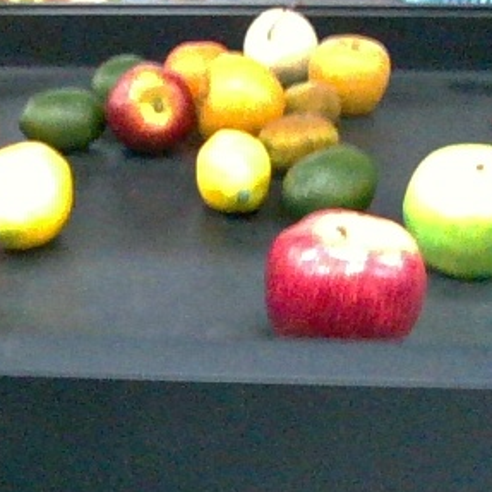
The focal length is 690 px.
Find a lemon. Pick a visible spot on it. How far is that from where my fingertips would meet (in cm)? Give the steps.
Where the fingertips would meet: at (225, 441), depth ≈ 10.0 cm
Lemon: at (235, 172), depth ≈ 51.2 cm
Forward = object depth - fingertip depth = 51.2 - 10.0 = 41.2 cm
Right of the fingertips ≈ 4.0 cm
Down from the fingertips ≈ -10.9 cm
Distance = √(forward² + right² + down²) = √(41.2² + 4.0² + (-10.9)²) = 42.8 cm
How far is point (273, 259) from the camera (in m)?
0.361
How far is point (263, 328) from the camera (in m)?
0.391
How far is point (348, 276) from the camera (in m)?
0.330
